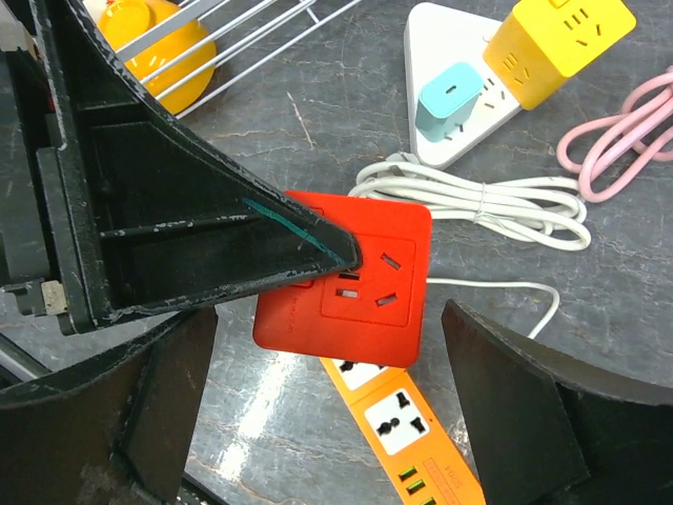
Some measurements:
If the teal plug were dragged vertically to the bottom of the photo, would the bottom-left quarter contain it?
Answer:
No
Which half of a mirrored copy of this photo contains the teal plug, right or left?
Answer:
Left
